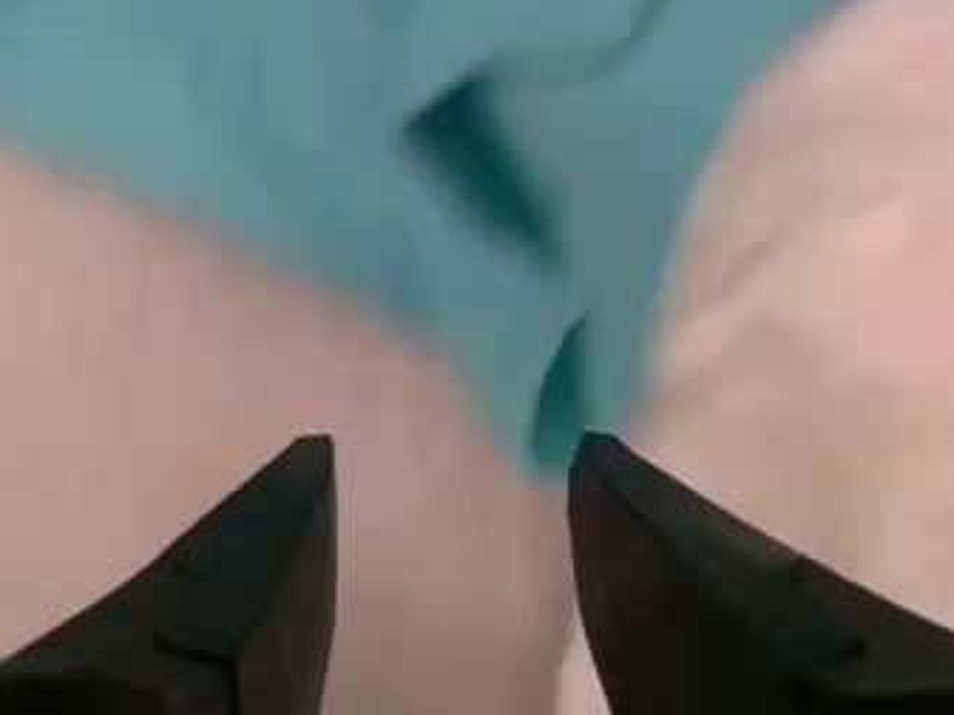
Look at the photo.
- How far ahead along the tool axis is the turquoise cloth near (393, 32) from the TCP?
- The forward offset of the turquoise cloth near (393, 32) from the gripper's fingertips along the tool axis is 9.3 cm.
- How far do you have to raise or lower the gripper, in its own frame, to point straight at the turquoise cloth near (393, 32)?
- The up/down offset of the turquoise cloth near (393, 32) from the tool axis, in gripper coordinates, is 4.6 cm up.
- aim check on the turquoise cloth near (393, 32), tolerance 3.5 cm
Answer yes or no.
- No
